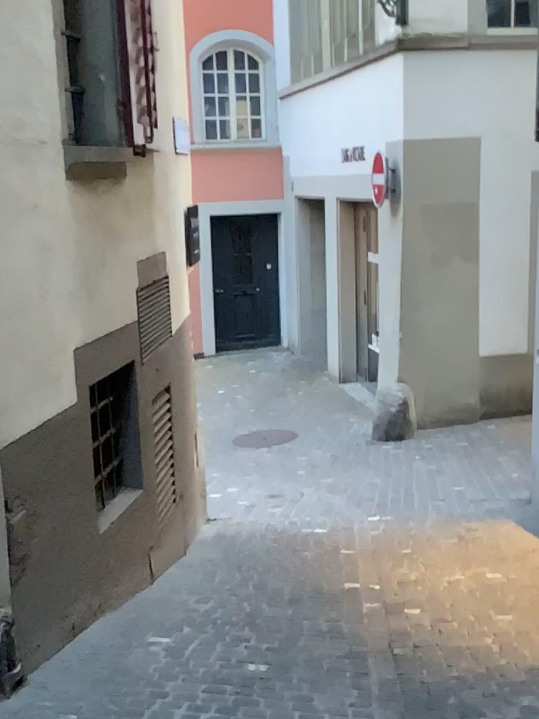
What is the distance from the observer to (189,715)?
3894 millimetres

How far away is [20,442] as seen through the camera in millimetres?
4534

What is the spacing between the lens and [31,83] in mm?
4549

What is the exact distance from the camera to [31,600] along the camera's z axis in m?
4.64

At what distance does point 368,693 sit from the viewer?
4226 millimetres

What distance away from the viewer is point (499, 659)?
4.60 m

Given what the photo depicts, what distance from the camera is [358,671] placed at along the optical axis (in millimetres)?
4517

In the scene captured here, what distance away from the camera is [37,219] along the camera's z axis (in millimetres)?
4554
